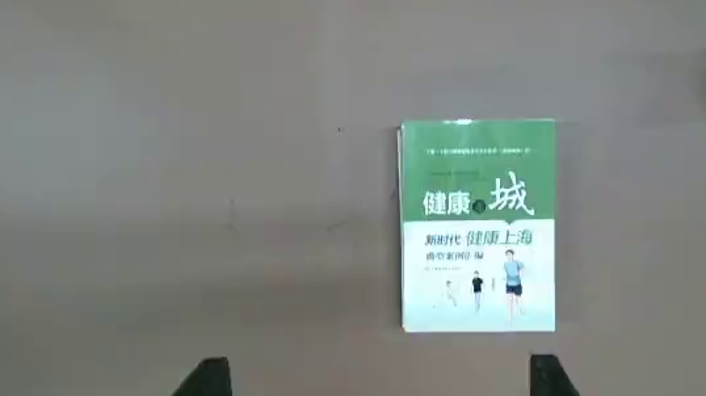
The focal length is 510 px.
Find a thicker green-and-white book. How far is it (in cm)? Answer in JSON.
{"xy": [477, 224], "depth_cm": 57.7}
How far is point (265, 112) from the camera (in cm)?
60.7
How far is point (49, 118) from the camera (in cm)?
60.2
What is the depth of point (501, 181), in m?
0.574
